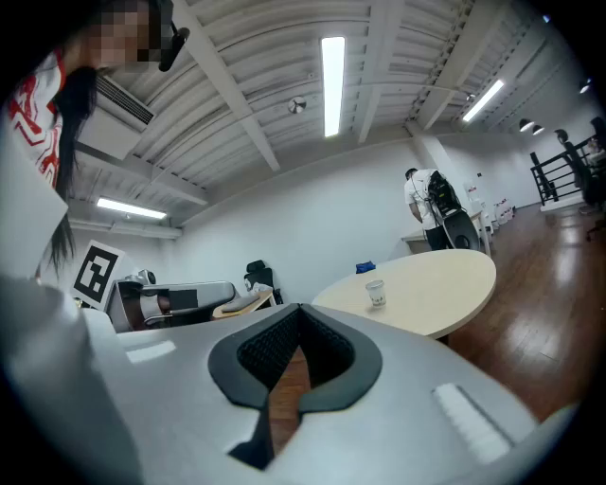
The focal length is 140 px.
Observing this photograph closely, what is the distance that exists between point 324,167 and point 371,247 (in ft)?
5.344

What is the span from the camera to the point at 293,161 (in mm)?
2379

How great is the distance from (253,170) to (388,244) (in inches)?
109.11

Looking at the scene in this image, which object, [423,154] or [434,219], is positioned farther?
[423,154]

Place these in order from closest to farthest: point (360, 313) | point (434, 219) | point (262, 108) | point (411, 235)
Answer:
point (360, 313)
point (434, 219)
point (262, 108)
point (411, 235)

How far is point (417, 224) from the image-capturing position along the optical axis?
209.7 centimetres

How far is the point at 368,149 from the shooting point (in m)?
2.301

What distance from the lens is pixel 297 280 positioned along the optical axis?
2.343 metres

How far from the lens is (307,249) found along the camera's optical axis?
2351 millimetres

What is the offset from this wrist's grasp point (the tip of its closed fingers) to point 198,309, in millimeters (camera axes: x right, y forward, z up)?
(-98, 8, -19)

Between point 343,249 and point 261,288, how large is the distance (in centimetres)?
148.6

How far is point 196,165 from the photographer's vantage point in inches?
72.80

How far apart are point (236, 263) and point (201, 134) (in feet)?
7.031

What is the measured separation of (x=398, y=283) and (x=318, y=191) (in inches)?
80.88

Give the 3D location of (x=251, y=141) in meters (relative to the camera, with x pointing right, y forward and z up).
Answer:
(-0.801, 1.885, 1.491)

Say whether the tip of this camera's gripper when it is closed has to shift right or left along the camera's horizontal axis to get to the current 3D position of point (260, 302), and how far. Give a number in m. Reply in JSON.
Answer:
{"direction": "left", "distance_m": 0.416}

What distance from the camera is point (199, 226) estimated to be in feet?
8.728

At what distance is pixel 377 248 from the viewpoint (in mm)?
2195

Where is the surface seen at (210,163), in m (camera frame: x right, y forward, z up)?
(-1.537, 1.961, 1.239)

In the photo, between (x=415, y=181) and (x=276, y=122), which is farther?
(x=276, y=122)

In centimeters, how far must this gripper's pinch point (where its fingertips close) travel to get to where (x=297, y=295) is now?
241.0

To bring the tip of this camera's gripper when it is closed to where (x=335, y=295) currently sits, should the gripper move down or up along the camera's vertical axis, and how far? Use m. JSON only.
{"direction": "down", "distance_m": 0.285}

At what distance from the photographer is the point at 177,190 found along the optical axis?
1.812 m

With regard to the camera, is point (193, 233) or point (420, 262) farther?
point (193, 233)

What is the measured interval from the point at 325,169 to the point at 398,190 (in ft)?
4.478

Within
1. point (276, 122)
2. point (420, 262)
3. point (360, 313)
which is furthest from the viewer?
point (276, 122)

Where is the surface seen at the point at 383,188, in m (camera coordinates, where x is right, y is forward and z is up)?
(1.397, 2.229, 0.857)
